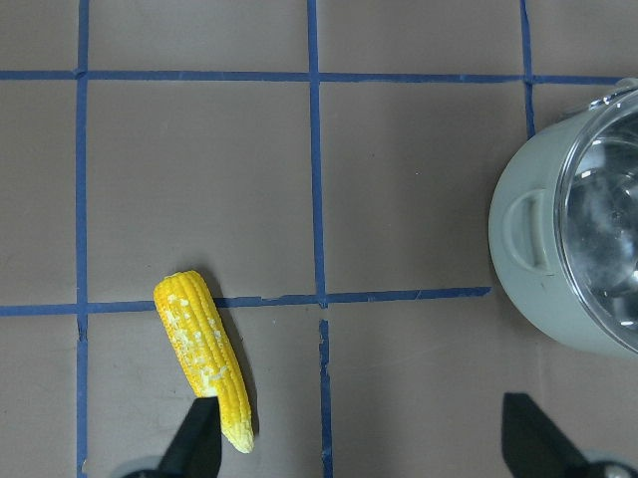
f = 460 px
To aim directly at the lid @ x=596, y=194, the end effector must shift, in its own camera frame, up.
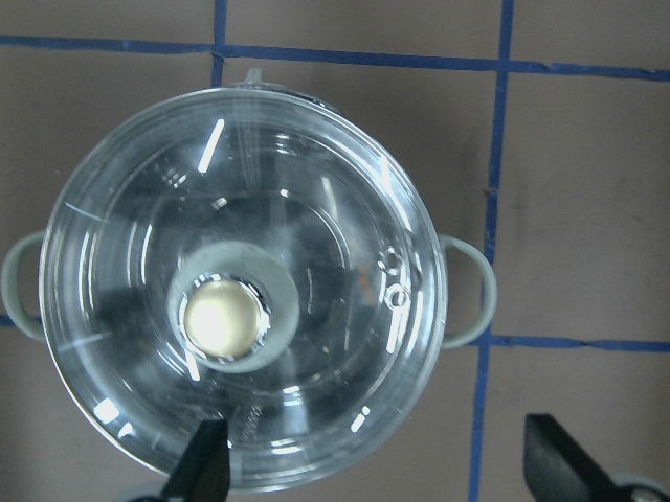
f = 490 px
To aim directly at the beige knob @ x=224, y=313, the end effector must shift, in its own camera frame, up.
